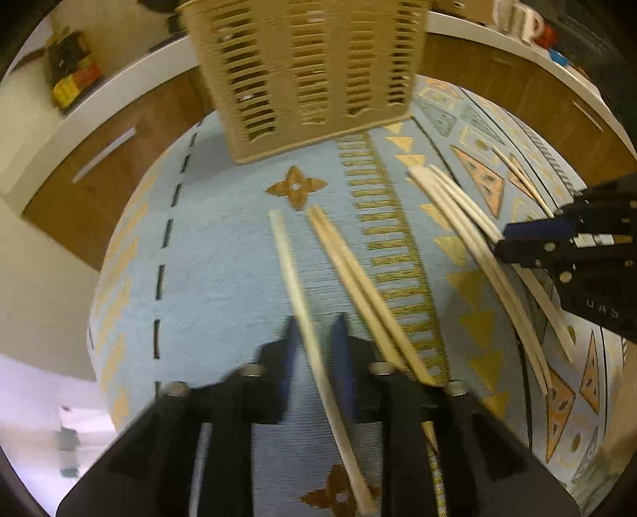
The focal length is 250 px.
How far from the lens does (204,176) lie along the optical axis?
0.19 metres

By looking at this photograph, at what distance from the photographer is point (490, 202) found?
0.16 metres

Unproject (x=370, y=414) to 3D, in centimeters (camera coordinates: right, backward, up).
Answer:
(1.7, -6.7, -4.9)

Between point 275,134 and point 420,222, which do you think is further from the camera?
point 275,134

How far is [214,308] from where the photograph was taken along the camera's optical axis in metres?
0.14

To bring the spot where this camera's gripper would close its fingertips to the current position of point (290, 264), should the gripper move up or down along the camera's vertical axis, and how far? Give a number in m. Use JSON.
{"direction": "up", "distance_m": 0.034}

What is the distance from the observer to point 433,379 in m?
0.11

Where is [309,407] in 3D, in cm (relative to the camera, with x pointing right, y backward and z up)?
(-0.5, -11.2, -7.5)

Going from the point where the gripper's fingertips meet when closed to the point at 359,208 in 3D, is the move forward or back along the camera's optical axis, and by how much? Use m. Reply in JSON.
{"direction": "forward", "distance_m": 0.031}

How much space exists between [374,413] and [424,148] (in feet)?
0.69

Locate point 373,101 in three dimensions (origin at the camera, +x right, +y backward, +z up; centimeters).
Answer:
(4.9, -17.8, 14.4)

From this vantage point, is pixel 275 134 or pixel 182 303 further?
pixel 275 134

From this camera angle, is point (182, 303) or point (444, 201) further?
point (444, 201)

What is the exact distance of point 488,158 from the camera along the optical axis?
18.4 centimetres

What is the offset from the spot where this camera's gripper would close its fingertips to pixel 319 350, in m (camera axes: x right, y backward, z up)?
(0.001, 0.006, -0.011)

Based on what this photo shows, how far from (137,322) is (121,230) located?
3.91 inches

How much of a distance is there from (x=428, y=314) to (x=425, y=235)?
0.175 ft

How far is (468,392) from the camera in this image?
2.49 inches

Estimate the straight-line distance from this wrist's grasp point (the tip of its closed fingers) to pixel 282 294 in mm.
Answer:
28

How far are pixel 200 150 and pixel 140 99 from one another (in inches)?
6.76

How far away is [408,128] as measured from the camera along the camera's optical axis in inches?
7.96

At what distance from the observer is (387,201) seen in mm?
164

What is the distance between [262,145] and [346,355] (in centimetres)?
17.0

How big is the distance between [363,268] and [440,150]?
14.5cm

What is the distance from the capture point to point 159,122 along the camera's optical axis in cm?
26.1

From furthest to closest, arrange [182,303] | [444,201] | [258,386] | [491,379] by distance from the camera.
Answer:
[444,201] > [182,303] > [491,379] > [258,386]

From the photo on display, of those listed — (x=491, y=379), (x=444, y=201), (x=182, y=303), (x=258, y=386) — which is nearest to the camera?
(x=258, y=386)
